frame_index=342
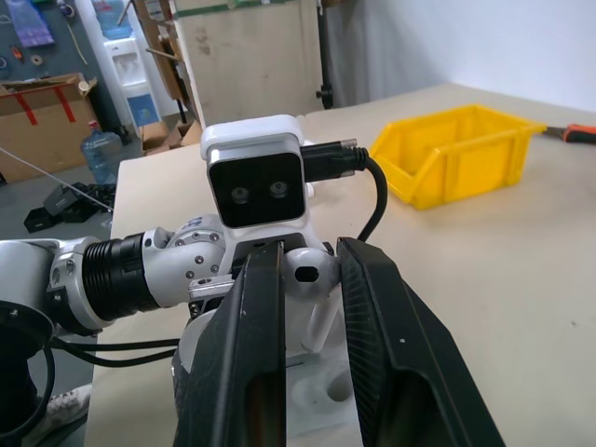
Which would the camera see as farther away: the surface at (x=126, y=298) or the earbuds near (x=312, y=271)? surface at (x=126, y=298)
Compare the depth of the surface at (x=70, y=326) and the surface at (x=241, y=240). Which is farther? surface at (x=70, y=326)
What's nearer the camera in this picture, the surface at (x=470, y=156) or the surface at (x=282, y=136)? surface at (x=282, y=136)
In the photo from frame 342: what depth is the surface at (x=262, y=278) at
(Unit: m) 0.074
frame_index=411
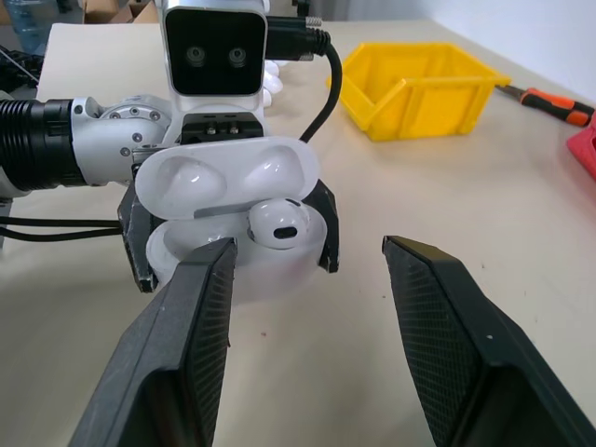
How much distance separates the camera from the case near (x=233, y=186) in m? 0.110
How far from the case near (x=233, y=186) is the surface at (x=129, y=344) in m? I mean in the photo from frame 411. 0.058
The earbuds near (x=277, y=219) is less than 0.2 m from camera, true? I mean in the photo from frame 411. Yes.
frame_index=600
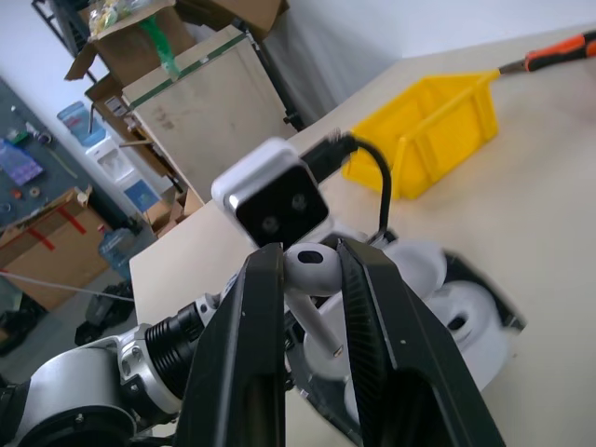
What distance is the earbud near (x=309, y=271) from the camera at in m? 0.094
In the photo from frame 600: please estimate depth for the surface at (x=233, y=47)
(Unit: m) 0.997
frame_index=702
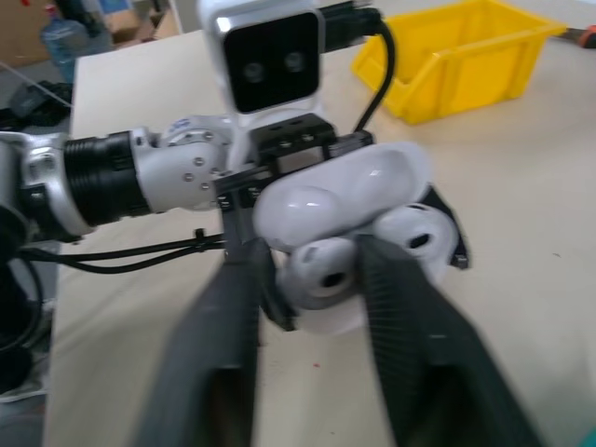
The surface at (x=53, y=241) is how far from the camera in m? 0.226
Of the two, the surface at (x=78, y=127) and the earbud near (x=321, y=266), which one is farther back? surface at (x=78, y=127)
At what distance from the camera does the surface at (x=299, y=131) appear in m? 0.153
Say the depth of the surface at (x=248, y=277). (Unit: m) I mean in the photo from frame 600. 0.075
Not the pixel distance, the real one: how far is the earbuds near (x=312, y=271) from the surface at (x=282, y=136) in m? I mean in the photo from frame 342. 0.074
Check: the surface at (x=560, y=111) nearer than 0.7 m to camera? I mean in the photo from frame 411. Yes.
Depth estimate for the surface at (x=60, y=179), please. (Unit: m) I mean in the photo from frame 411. 0.232
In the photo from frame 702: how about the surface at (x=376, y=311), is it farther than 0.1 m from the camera No.
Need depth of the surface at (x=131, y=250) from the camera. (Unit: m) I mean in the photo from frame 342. 0.241
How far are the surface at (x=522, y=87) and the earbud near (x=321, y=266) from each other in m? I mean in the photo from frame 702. 0.407
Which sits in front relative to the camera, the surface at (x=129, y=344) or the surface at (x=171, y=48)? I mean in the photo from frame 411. surface at (x=129, y=344)
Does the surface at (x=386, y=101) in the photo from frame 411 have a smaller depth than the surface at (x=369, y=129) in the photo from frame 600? Yes.
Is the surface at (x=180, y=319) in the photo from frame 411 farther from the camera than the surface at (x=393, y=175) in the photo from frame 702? No.
